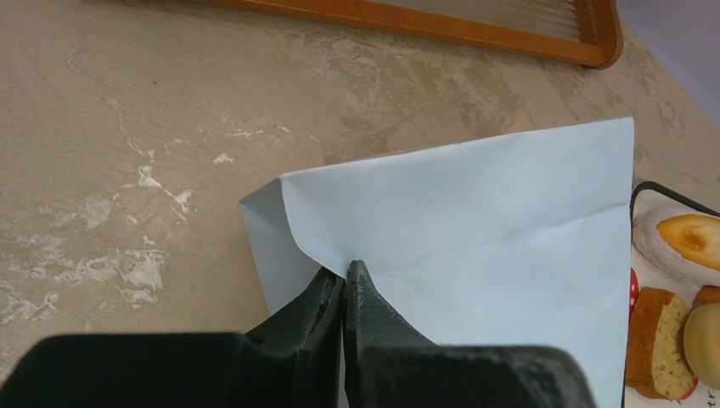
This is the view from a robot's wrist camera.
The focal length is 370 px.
[request] Okay, pixel (645,388) versus pixel (424,297): which one's closer to the camera?
[reply] pixel (424,297)
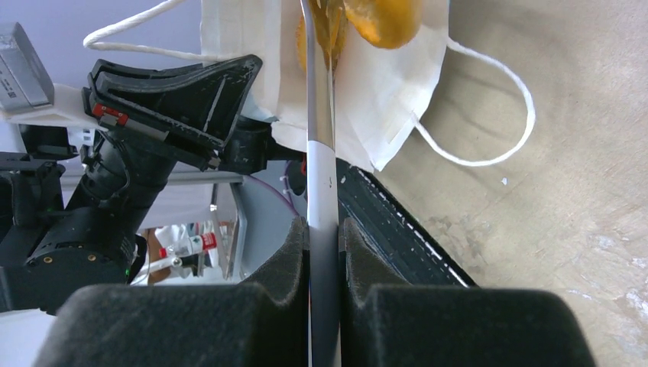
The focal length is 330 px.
[request] Okay, pixel (16,309) versus pixel (520,184): which one's closer to the camera?
[reply] pixel (16,309)
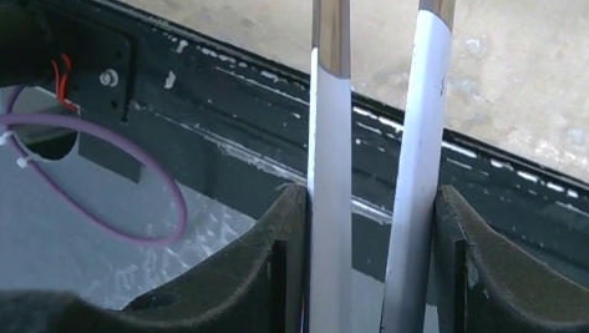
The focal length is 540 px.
[request] Okay, pixel (18,146) versus pixel (584,65): which one's closer to the camera?
[reply] pixel (584,65)
